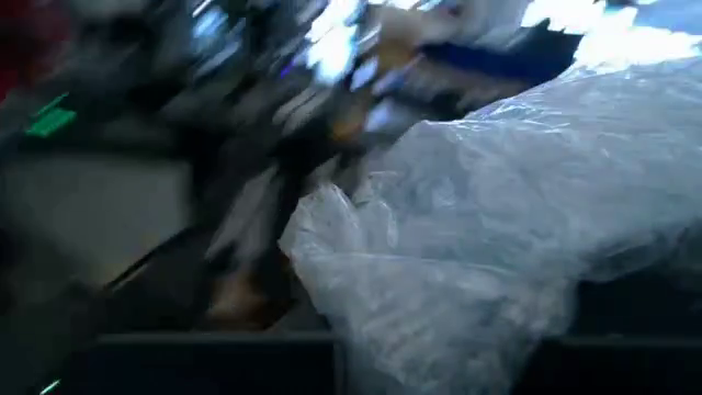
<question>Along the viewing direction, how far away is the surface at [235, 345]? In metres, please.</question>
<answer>Around 0.033m.</answer>
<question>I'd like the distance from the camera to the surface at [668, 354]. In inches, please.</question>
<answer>Its depth is about 1.4in.</answer>
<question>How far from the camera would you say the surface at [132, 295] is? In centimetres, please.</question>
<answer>Its depth is about 31.1cm.</answer>
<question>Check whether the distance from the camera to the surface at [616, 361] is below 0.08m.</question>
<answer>Yep</answer>
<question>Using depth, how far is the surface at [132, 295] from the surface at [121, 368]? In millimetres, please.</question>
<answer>Estimated: 334mm.</answer>
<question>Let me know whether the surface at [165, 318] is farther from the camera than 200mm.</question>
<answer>Yep</answer>
